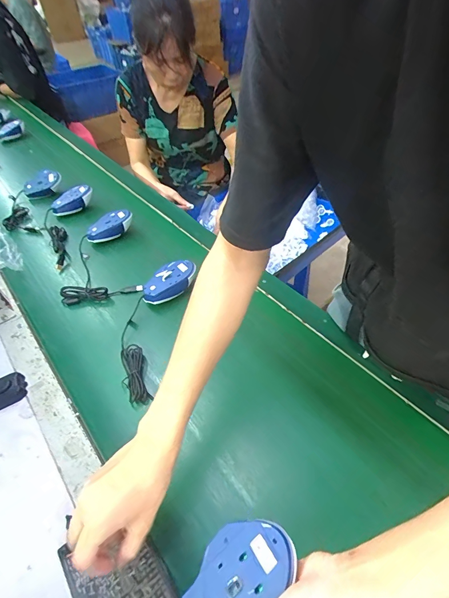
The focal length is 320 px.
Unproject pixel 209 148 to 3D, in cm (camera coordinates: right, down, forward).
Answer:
(-5.5, -55.1, 116.8)

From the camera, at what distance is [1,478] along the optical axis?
0.445 m

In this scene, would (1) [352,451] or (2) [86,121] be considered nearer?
(1) [352,451]

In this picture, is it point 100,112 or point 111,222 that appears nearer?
point 111,222

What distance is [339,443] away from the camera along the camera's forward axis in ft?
1.694

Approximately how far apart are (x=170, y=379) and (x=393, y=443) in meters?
0.371

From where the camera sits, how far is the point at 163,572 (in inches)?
14.25

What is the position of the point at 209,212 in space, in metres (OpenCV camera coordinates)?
(-0.052, -0.311, 1.147)

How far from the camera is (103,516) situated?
293mm

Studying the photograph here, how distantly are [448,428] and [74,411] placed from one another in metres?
0.570

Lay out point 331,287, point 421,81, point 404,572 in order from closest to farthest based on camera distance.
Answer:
point 421,81, point 404,572, point 331,287

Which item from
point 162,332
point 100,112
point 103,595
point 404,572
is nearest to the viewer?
point 404,572

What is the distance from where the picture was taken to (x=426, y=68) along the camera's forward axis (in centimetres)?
17.0

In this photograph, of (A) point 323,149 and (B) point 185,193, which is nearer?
(A) point 323,149

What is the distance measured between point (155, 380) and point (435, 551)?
409 millimetres

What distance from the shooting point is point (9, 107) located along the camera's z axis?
1.280 meters

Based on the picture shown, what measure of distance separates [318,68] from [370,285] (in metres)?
0.299

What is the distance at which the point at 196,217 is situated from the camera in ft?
3.723

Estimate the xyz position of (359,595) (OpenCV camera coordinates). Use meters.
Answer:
(0.100, 0.220, 0.237)

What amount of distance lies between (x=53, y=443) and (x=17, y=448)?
0.052m

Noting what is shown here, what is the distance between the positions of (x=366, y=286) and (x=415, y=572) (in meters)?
0.312

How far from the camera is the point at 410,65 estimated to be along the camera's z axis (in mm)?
175

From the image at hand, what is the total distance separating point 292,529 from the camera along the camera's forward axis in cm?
46.1
